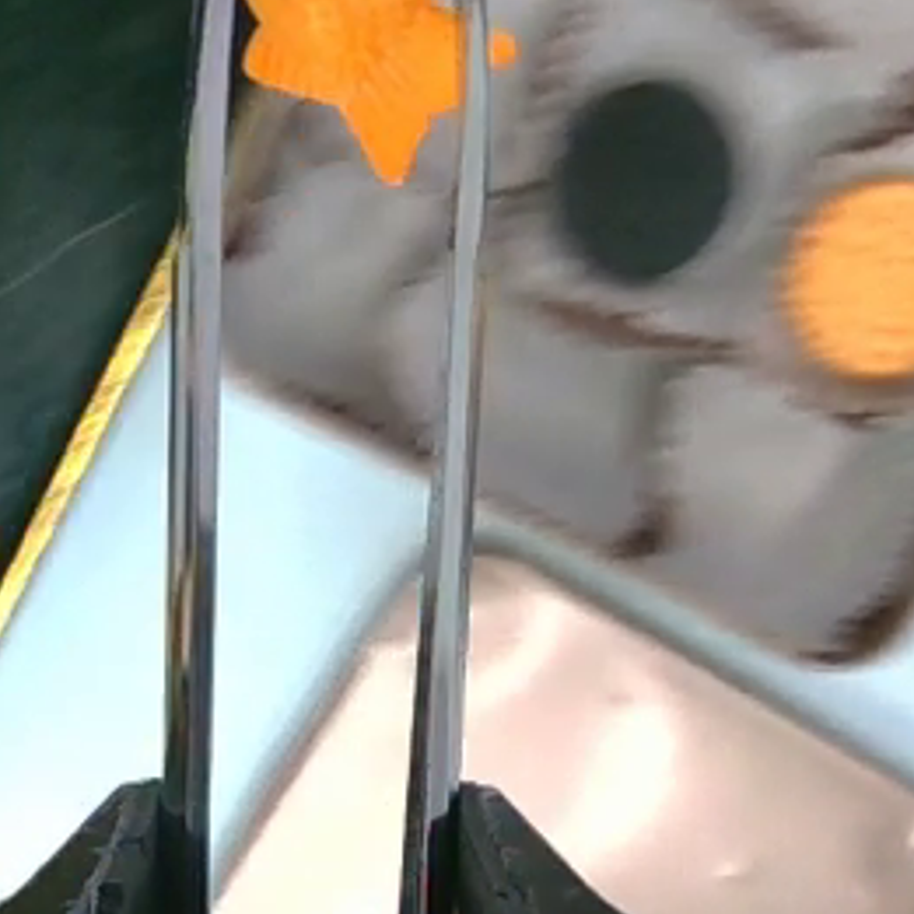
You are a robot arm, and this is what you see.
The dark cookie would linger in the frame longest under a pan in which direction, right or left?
right
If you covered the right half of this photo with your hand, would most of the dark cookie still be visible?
no
